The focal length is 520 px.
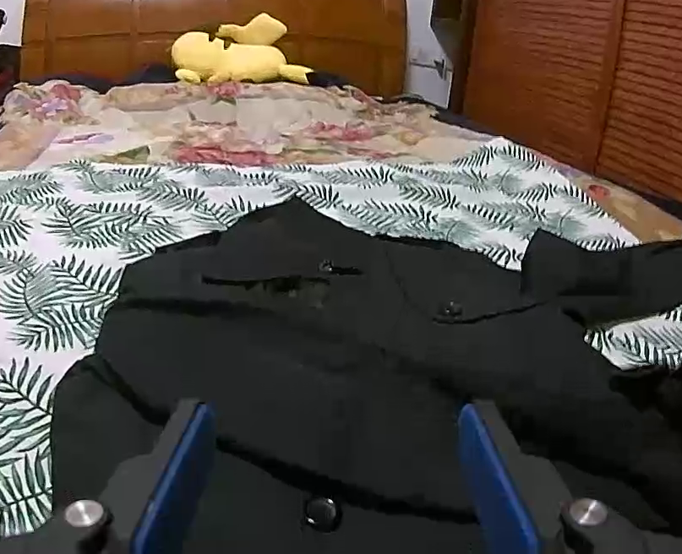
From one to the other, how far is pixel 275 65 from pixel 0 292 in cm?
139.6

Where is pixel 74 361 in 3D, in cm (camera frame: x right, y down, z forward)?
(-22.1, 7.0, 38.7)

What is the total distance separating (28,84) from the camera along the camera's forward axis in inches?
54.20

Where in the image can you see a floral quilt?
[210,122]

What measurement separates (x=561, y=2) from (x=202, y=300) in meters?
1.352

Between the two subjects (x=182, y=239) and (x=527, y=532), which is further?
(x=182, y=239)

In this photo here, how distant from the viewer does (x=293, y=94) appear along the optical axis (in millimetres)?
1549

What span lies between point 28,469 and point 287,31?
1826 millimetres

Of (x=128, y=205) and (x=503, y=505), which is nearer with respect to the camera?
(x=503, y=505)

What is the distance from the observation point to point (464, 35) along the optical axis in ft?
5.530

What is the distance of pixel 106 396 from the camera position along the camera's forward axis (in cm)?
33.7

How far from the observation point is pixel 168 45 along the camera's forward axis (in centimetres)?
164.5

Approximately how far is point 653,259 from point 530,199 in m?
0.283

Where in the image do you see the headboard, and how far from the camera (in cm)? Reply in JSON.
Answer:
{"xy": [210, 12], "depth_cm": 166.9}

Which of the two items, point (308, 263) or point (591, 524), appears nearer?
point (591, 524)

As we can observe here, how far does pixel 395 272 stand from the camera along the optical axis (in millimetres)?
578

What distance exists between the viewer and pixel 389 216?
772 millimetres

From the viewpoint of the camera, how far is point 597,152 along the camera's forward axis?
1.189 m

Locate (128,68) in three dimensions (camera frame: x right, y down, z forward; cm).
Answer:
(-75.0, -73.4, 161.7)
